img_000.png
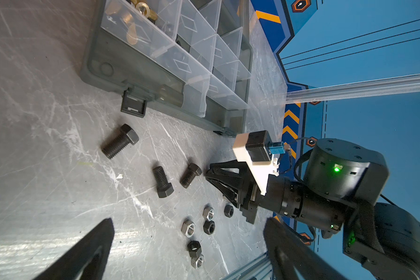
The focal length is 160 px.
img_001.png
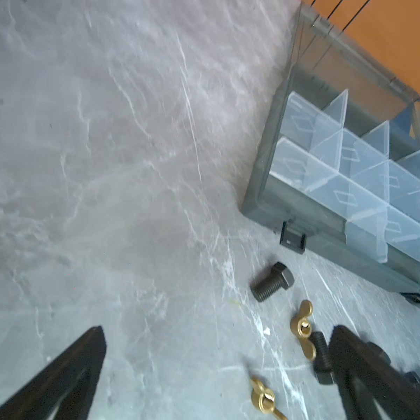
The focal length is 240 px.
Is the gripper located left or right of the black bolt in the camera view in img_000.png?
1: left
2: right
2: right
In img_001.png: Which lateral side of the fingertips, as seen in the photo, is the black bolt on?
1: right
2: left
1: right
